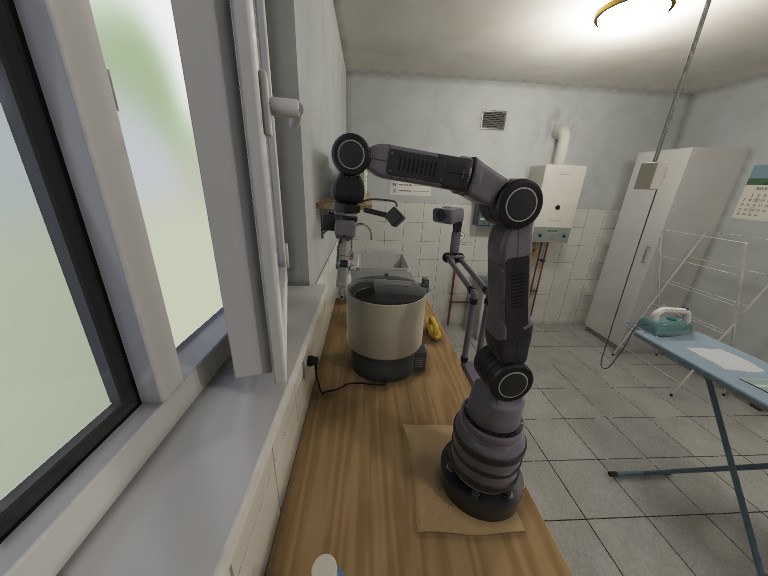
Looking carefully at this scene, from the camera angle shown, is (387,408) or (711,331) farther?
(711,331)

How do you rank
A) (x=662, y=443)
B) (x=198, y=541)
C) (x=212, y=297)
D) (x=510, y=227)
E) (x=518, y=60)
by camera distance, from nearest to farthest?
1. (x=198, y=541)
2. (x=510, y=227)
3. (x=212, y=297)
4. (x=662, y=443)
5. (x=518, y=60)

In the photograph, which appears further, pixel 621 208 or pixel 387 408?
pixel 621 208

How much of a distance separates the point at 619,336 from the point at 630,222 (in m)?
1.16

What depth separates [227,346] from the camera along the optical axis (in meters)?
0.59

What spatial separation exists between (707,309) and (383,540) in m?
3.59

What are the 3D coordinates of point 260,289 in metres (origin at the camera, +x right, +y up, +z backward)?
(-0.181, -0.002, -0.418)

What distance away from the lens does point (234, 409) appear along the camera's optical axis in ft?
1.52

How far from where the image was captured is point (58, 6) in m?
0.26

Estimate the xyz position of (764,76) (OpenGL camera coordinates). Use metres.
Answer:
(3.015, 1.676, -2.266)

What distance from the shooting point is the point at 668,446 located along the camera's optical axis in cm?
191.3

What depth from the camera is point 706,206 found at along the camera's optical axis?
2.49 metres

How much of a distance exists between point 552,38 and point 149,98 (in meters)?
2.41

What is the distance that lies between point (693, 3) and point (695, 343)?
173.3cm

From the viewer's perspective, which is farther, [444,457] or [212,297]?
[444,457]

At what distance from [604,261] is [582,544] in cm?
295.4

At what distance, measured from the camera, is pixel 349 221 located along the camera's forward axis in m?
0.46

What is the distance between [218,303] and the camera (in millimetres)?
687

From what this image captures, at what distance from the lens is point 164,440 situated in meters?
0.40

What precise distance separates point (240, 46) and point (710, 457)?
305.1 centimetres

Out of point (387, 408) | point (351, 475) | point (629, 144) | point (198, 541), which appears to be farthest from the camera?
point (629, 144)

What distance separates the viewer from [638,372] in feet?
8.82

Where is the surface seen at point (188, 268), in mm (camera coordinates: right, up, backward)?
(-388, 39, -568)
